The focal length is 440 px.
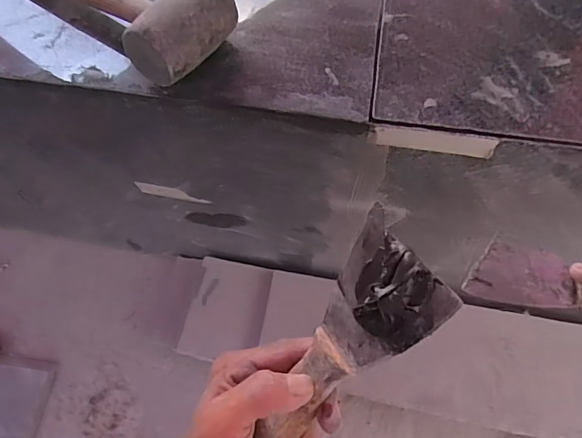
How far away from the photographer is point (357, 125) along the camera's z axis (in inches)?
15.14

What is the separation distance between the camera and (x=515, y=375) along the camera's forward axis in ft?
2.020

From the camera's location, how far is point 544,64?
1.345ft

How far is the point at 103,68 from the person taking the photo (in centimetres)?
40.9

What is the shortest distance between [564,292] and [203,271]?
49.3 cm

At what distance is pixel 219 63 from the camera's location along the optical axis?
0.409 metres

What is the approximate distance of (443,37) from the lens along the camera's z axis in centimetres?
42.9

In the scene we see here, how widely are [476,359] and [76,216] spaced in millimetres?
622

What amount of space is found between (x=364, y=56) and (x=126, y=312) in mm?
552

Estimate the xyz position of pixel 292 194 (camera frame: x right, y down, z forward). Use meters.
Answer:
(0.001, -0.029, 0.507)

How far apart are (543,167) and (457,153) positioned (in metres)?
0.074

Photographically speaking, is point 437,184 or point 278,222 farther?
point 278,222

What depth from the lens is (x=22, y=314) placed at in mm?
722

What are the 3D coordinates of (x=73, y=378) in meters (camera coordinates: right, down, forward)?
(-0.339, 0.246, 0.683)

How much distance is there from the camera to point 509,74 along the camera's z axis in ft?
1.321

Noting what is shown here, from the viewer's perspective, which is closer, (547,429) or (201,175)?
(201,175)

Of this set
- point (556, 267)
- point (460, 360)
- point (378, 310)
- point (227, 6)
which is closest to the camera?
point (378, 310)

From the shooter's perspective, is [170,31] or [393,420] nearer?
[170,31]

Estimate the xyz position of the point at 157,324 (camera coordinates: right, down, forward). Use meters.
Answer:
(-0.216, 0.169, 0.712)

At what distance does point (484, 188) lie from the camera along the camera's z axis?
43.6cm

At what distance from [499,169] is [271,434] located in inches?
11.51

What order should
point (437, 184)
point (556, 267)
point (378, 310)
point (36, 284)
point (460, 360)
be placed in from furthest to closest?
point (36, 284) > point (460, 360) > point (437, 184) > point (556, 267) > point (378, 310)

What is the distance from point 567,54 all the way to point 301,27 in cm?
24.6
